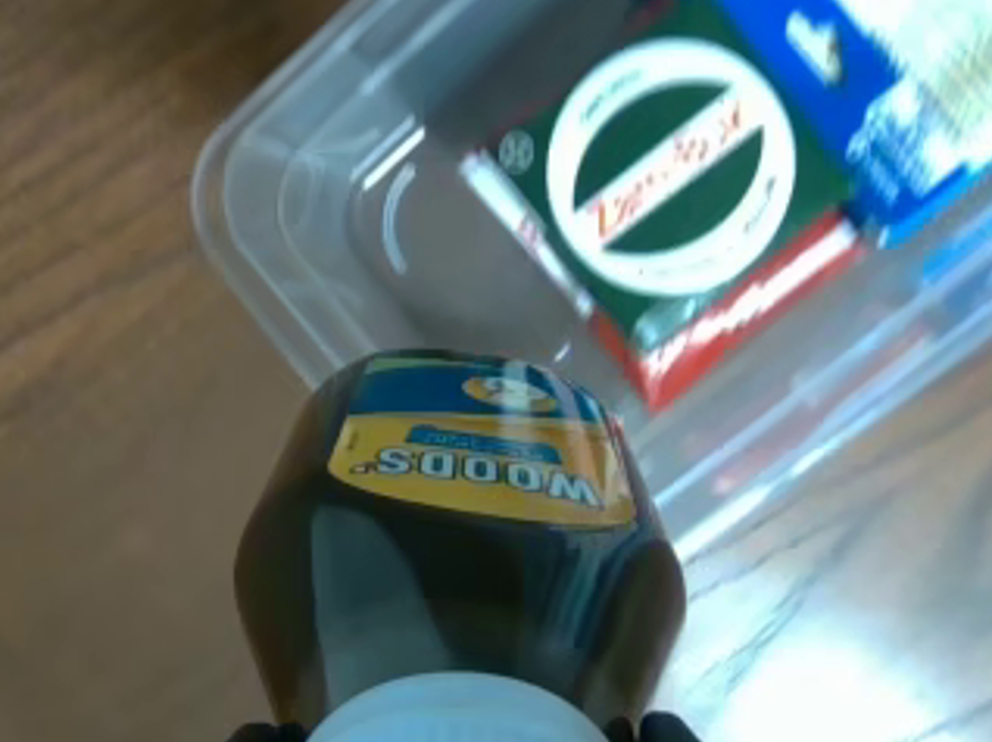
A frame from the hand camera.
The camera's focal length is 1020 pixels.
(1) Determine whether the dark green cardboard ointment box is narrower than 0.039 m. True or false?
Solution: false
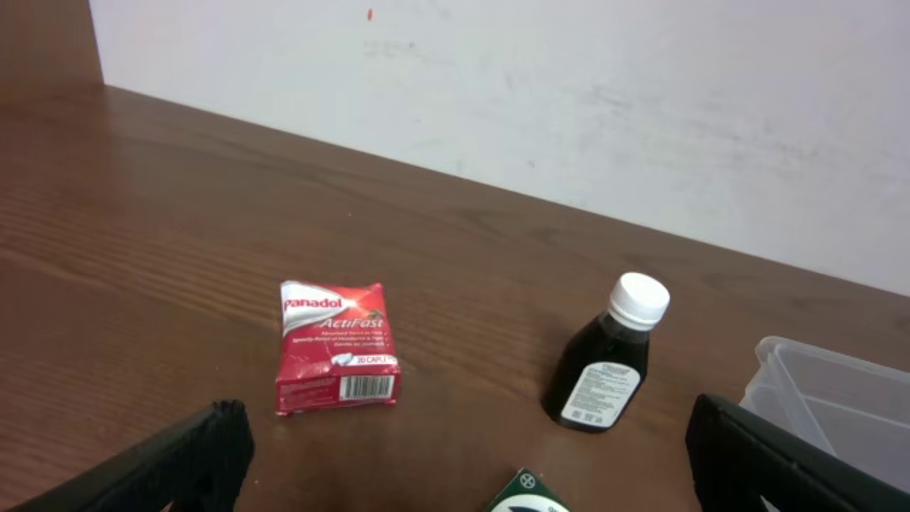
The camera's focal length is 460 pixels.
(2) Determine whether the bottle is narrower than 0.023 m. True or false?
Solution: false
